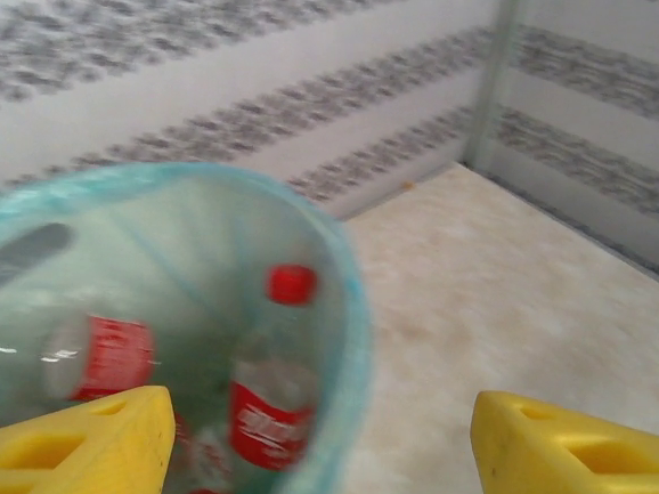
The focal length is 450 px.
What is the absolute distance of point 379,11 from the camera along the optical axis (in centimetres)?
55.8

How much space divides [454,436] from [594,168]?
489 mm

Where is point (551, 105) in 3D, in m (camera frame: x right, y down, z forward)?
(0.354, -0.225, 0.719)

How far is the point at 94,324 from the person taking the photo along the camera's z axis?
0.30 meters

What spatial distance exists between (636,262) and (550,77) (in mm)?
322

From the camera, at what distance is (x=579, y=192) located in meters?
0.74

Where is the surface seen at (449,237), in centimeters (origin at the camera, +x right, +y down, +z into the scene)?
(18.5, -1.4, 69.5)

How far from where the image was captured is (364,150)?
2.264ft

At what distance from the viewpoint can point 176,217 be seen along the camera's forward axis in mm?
327

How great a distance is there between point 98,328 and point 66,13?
25.9cm

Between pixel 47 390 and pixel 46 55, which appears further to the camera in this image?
pixel 46 55

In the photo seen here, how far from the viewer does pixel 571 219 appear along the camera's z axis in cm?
77.7

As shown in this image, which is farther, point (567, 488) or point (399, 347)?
point (399, 347)

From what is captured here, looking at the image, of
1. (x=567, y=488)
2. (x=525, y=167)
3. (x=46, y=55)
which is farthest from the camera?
(x=525, y=167)

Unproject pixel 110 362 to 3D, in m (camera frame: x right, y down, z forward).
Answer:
(-0.149, 0.078, 0.299)

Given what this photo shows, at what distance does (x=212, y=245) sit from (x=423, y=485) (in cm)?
31.2

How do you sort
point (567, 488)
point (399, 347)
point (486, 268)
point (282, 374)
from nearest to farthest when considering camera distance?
point (567, 488) → point (282, 374) → point (399, 347) → point (486, 268)

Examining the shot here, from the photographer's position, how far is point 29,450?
0.07 meters

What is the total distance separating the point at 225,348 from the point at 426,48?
0.51 meters

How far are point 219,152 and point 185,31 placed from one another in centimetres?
13.9

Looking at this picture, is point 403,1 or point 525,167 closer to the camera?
point 403,1

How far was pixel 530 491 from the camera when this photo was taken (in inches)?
2.78

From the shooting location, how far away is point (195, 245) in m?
0.34
